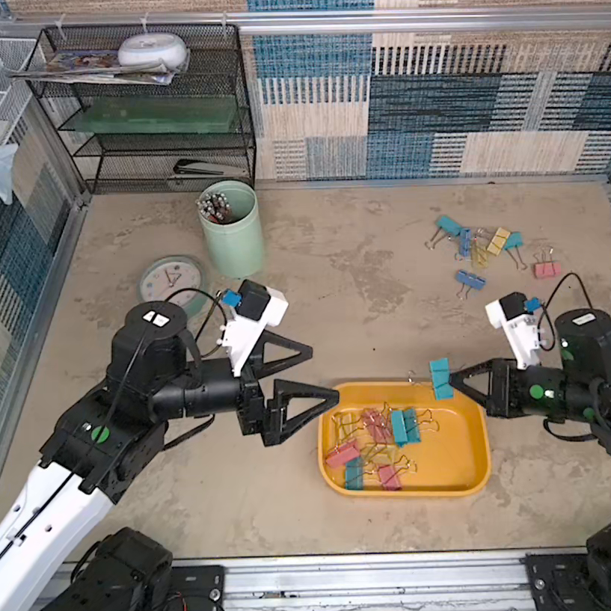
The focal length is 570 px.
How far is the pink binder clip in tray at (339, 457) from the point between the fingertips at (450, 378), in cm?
22.3
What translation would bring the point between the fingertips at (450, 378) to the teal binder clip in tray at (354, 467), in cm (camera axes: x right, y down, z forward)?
-12.2, 15.3, 9.0
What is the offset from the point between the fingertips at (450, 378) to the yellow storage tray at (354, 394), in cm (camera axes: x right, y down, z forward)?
-11.8, 6.9, 17.6
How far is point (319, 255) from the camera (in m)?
1.114
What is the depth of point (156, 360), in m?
0.525
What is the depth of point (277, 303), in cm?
58.2
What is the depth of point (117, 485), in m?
0.503
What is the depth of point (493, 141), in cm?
120.2
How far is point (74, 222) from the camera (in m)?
1.237
